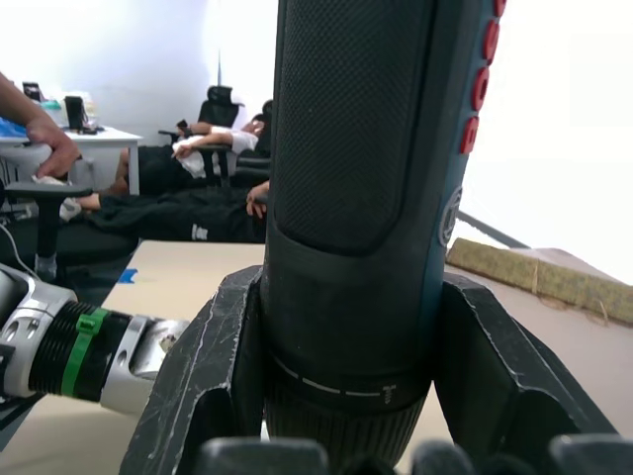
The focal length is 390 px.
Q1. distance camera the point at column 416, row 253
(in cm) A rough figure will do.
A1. 6 centimeters

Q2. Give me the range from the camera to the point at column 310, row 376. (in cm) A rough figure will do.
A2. 7 centimeters

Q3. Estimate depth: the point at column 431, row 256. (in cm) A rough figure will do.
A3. 7 centimeters

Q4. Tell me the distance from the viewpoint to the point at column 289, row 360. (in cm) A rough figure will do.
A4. 7 centimeters

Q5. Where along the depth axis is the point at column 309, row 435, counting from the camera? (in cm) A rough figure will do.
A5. 8 centimeters

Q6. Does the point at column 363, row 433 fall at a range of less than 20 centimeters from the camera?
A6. Yes

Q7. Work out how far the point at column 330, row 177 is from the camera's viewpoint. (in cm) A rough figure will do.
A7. 6 centimeters

